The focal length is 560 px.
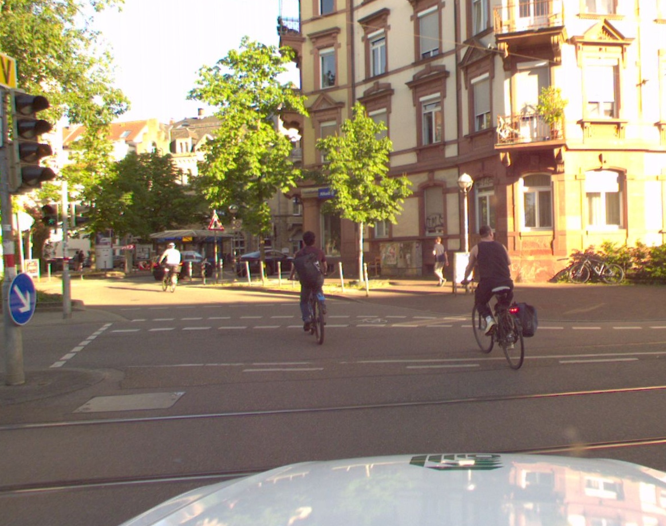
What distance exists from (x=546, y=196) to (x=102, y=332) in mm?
13900

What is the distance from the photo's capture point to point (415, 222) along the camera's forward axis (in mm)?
23594

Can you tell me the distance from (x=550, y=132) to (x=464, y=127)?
3.85 m

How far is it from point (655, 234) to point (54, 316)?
59.3 ft

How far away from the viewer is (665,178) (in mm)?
17311

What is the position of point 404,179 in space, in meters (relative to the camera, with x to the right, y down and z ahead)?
(3.26, -3.63, 24.11)

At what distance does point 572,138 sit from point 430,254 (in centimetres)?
771

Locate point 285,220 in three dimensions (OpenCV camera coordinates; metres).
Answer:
(-4.67, -4.81, 64.96)

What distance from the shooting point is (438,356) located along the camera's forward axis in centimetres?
754

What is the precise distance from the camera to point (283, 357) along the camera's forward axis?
8.01m

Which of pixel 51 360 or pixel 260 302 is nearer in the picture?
pixel 51 360

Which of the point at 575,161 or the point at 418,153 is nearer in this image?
the point at 575,161

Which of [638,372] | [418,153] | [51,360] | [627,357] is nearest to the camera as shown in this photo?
[638,372]

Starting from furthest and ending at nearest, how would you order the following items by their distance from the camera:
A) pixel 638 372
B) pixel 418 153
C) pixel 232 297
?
pixel 418 153, pixel 232 297, pixel 638 372

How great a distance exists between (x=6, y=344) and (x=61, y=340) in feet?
2.56

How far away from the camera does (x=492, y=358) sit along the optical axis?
280 inches

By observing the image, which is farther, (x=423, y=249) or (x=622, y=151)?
(x=423, y=249)

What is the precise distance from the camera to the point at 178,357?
28.0 feet

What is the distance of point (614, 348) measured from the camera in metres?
7.35

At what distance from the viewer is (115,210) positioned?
37.7m

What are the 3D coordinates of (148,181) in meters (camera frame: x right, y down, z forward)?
(-15.88, -7.40, 54.53)

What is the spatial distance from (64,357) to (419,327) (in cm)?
570

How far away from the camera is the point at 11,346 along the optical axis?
34.9 feet
